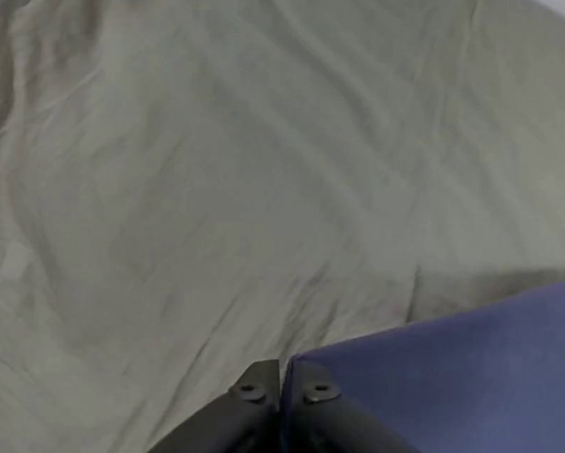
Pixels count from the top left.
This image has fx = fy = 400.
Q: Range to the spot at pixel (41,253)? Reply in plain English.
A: Depth: 22.0cm.
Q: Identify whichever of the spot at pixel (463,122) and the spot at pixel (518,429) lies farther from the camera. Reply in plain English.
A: The spot at pixel (463,122) is the farther one.
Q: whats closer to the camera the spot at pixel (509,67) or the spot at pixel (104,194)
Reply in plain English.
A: That would be the spot at pixel (104,194).
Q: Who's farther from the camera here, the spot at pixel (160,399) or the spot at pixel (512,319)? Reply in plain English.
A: The spot at pixel (512,319), by depth.
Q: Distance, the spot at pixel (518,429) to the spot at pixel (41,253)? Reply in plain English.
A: They're about 32.4cm apart.
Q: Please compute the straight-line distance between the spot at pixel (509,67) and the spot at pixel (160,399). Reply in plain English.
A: Looks like 55.4cm.
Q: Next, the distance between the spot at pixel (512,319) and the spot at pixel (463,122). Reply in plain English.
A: Best guess: 20.7cm.
